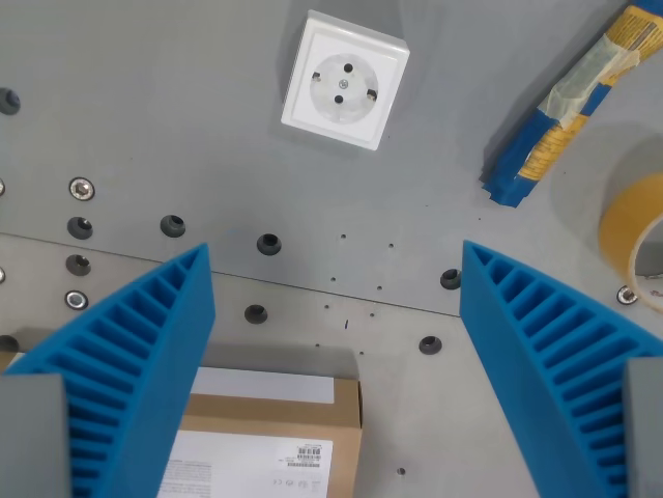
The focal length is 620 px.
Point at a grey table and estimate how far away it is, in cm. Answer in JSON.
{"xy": [186, 125], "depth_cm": 42.5}
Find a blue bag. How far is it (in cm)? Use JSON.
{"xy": [564, 114], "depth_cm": 38.5}
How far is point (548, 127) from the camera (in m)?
0.390
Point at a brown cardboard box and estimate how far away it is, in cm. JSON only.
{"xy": [280, 441], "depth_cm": 46.1}
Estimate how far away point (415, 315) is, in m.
0.490
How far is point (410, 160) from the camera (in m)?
0.436
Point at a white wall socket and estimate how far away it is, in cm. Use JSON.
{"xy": [345, 80], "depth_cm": 38.0}
